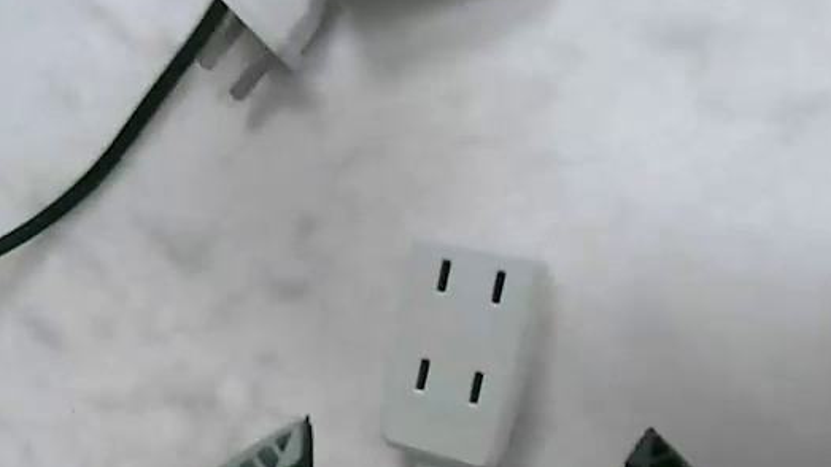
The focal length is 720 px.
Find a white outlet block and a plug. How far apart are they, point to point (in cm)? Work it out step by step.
White outlet block: at (463, 353), depth ≈ 16.0 cm
Plug: at (275, 8), depth ≈ 17.7 cm
Gap across the image ≈ 9.5 cm
Depth gap = 17.7 − 16.0 = 1.7 cm
Distance = √(gap across the image² + depth gap²) = √(9.5² + 1.7²) = 9.7 cm
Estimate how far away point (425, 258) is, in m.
0.165
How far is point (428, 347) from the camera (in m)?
0.163
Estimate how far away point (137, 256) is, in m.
0.200
